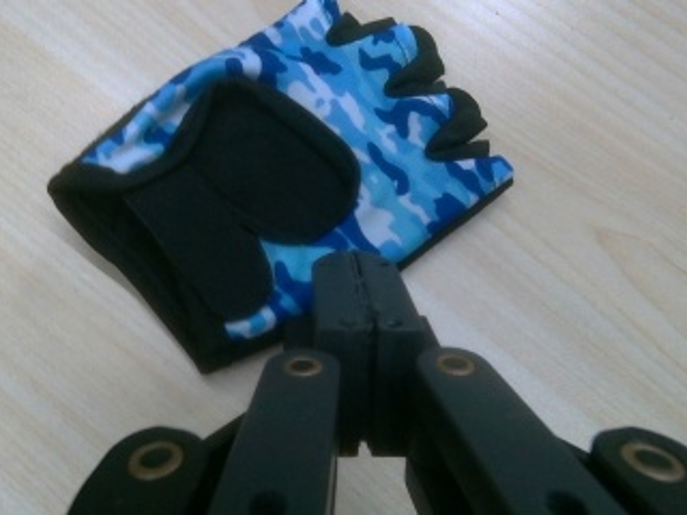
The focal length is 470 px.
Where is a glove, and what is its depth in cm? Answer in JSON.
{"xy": [299, 155], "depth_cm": 13.7}
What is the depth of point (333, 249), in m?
0.131
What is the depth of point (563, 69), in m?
0.170
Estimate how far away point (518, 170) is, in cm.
15.7
